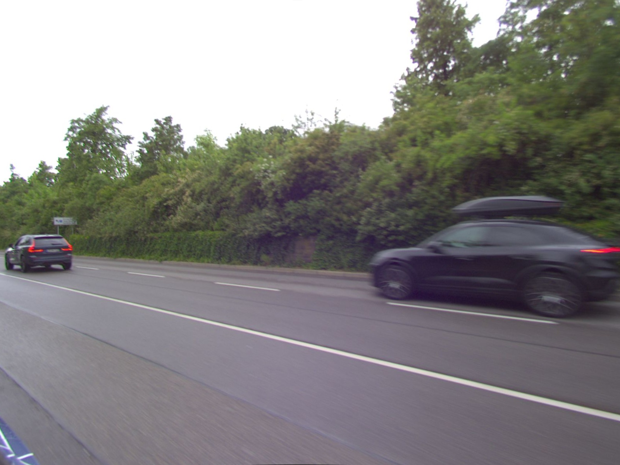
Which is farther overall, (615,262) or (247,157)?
(247,157)

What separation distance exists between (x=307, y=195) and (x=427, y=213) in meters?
6.01

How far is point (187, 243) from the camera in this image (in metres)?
19.7

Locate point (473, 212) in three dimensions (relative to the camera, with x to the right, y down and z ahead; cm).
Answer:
(449, -54, 1078)

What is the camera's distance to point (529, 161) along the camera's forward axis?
10351 millimetres

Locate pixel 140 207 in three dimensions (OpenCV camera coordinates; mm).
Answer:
(-11517, -1615, 25994)

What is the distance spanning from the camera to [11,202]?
49.0m

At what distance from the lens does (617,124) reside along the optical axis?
30.9ft

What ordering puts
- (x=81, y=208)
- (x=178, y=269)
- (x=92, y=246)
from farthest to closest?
(x=81, y=208) → (x=92, y=246) → (x=178, y=269)

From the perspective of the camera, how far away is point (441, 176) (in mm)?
11375

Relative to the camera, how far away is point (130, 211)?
86.9 ft

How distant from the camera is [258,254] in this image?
16329 mm

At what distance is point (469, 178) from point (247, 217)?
959cm

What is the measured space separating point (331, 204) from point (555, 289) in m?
8.47

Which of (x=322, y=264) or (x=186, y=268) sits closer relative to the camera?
(x=322, y=264)

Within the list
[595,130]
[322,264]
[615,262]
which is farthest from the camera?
[322,264]

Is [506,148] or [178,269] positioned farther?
[178,269]

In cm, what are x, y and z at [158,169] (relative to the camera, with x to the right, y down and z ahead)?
(-1187, -480, 2986)

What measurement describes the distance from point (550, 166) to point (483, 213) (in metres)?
1.94

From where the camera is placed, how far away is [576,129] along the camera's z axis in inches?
376

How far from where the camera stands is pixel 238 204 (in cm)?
1691

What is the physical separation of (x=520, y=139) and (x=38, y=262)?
58.4ft

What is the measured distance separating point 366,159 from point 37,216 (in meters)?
39.6
